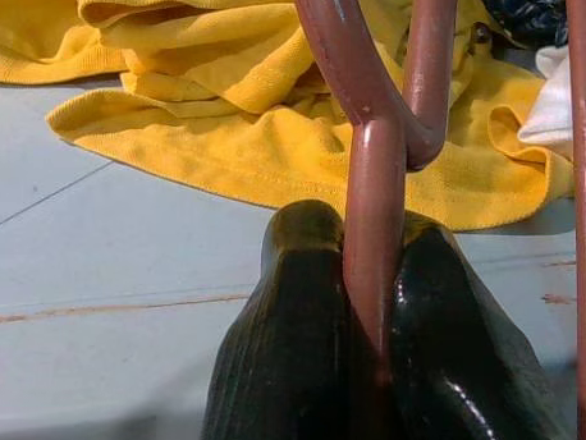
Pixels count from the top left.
Input: How far back from the lens is the spot at (439, 235) in cm?
Output: 7.5 centimeters.
Input: the depth at the spot at (10, 337) in cm?
Output: 14.0 centimeters.
Input: Please compare the spot at (10, 402) and the spot at (257, 146) and say which is nearer to the camera.
Output: The spot at (10, 402).
Input: Camera-to-spot at (152, 128) range in cm?
Output: 21.9 centimeters.
Input: Estimate the distance from the camera to the spot at (475, 109). In cm, please.
Output: 22.4 centimeters.
Input: Give me the depth of the spot at (445, 5). In cm, please.
Output: 9.1 centimeters.
Input: Work out how far the spot at (10, 402) is from the spot at (152, 128). In cm, please.
Output: 12.5 centimeters.
Input: How far do you reckon the spot at (257, 146) is from the spot at (475, 109) in cm?
Output: 10.0 centimeters.
